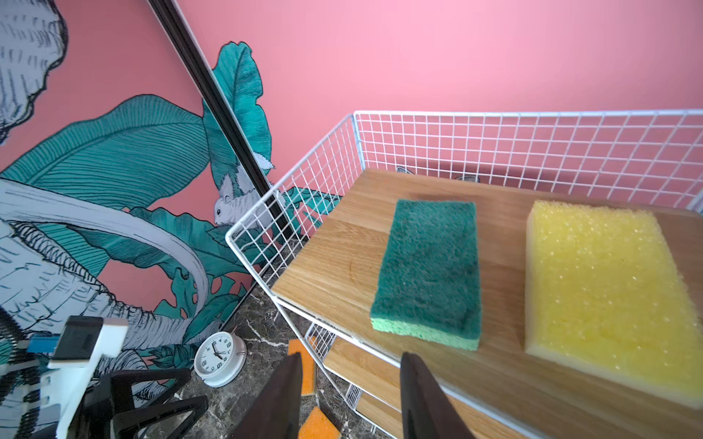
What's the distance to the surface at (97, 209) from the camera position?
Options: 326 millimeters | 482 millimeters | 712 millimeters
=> 482 millimeters
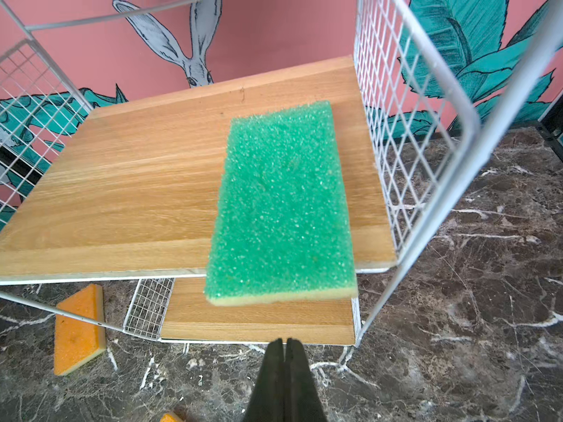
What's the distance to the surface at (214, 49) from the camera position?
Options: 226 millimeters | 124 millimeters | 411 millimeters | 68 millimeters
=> 411 millimeters
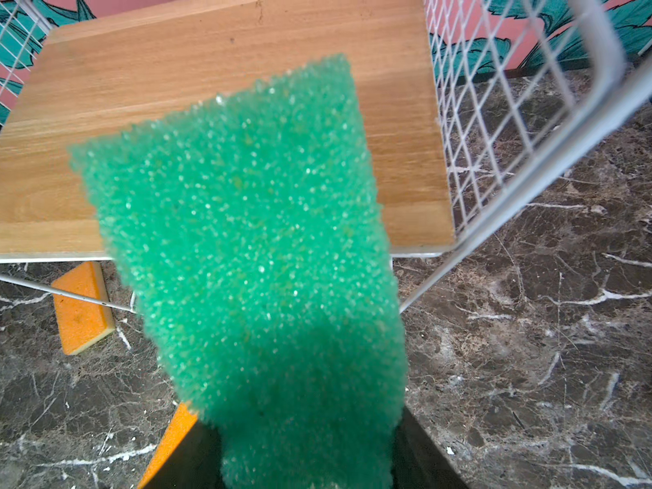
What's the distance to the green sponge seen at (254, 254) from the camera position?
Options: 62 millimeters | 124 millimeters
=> 62 millimeters
